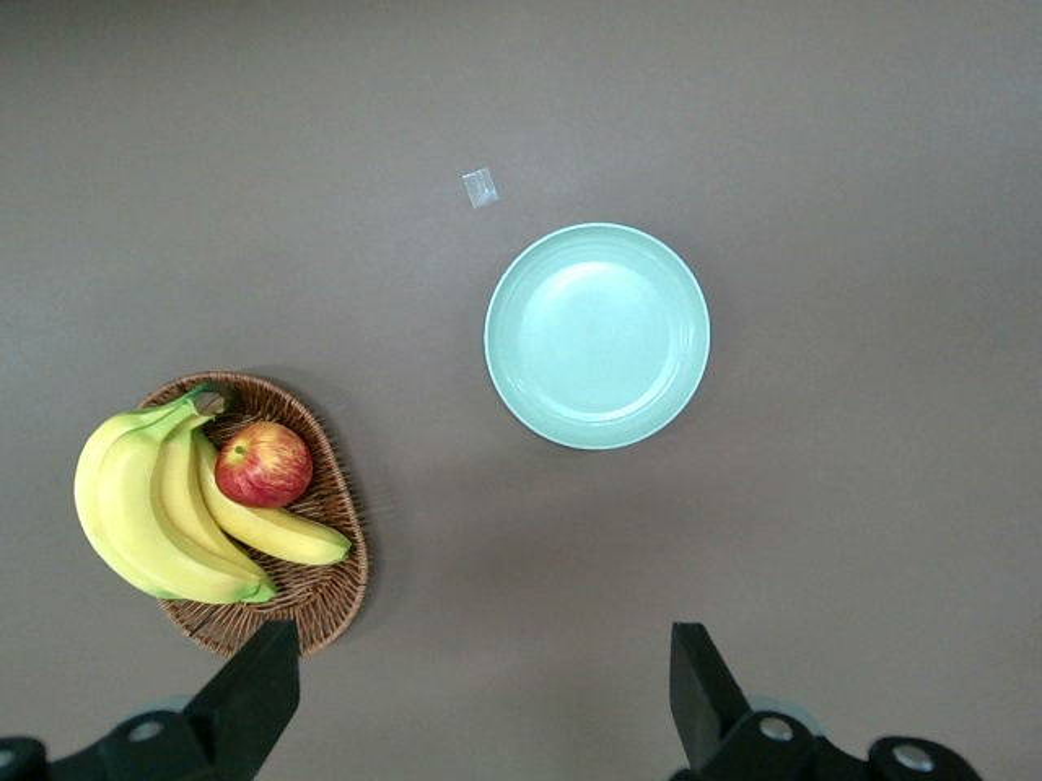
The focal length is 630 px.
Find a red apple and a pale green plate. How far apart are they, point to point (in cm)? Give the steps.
Red apple: at (262, 471), depth ~ 52.2 cm
Pale green plate: at (598, 316), depth ~ 56.9 cm
Difference in the image plane ~ 31.4 cm
Depth difference = 56.9 - 52.2 = 4.7 cm
Total distance = sqrt(difference in the image plane**2 + depth difference**2) = sqrt(31.4**2 + 4.7**2) = 31.7 cm
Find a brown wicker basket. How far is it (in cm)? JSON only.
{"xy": [319, 597], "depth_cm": 59.2}
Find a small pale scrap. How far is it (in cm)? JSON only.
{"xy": [479, 183], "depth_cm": 55.5}
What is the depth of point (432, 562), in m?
0.60
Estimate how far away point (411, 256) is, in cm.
56.5
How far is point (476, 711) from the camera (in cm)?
62.8
